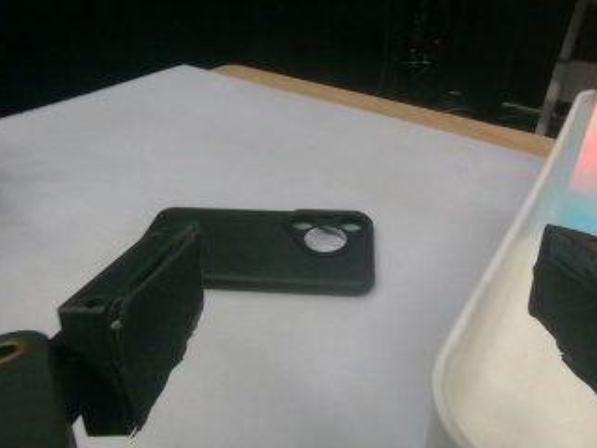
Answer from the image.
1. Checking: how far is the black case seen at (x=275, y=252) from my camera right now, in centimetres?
approx. 27.1 centimetres
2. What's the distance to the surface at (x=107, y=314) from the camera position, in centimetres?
approx. 6.3 centimetres
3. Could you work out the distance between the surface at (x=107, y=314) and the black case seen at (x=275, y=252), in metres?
approx. 0.208 metres
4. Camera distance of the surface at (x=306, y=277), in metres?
approx. 0.251 metres
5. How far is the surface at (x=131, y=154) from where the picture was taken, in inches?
approx. 16.5 inches
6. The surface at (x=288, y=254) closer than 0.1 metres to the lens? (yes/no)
no
